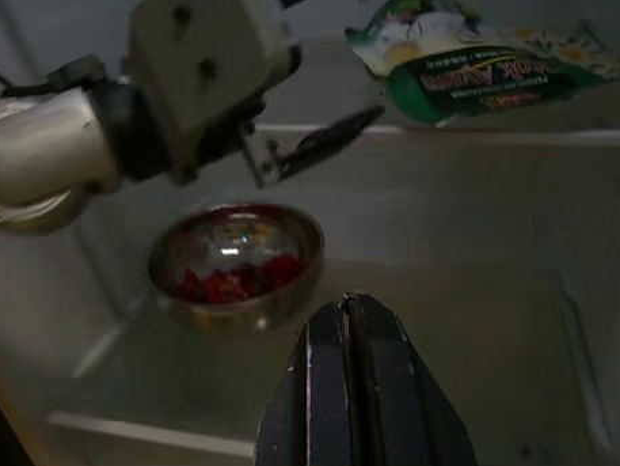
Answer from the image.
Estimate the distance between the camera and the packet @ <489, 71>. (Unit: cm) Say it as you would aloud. Thirty-four centimetres.
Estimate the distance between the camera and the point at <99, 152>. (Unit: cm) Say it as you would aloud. Twenty-three centimetres.
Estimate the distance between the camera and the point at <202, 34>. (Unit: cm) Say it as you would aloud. Nineteen centimetres.
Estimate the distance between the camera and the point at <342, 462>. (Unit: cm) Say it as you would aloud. Seven centimetres.
